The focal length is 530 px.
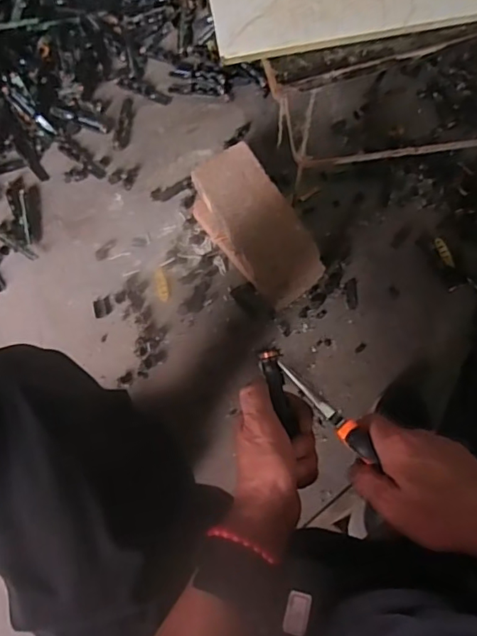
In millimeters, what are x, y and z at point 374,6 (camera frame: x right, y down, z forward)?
(115, -262, 461)

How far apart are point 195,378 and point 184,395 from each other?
0.031 m

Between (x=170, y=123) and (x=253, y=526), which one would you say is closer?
(x=253, y=526)

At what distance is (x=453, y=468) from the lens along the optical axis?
35.0cm

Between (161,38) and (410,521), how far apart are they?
91.3 cm

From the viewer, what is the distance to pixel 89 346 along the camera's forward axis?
0.825 m

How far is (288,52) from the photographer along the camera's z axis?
0.458 m

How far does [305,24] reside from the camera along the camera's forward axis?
1.494 feet

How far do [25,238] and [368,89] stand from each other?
0.632 m

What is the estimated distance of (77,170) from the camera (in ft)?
2.960

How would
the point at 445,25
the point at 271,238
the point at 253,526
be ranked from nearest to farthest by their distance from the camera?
the point at 253,526 → the point at 445,25 → the point at 271,238

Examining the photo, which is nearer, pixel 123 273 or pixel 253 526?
pixel 253 526

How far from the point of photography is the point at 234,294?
0.848m

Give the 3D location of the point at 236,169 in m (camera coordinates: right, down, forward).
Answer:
(-0.004, -0.223, 0.811)

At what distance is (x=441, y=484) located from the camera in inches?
13.37

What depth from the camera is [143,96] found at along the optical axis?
3.091 ft

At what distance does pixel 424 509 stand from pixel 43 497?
0.244 m

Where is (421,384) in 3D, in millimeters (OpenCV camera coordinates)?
(273, 100, 794)

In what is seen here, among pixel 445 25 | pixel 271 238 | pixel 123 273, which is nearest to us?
pixel 445 25

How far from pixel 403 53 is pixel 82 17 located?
2.239ft

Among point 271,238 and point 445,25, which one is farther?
point 271,238

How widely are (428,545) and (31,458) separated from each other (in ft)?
0.851

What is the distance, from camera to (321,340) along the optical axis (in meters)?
0.830
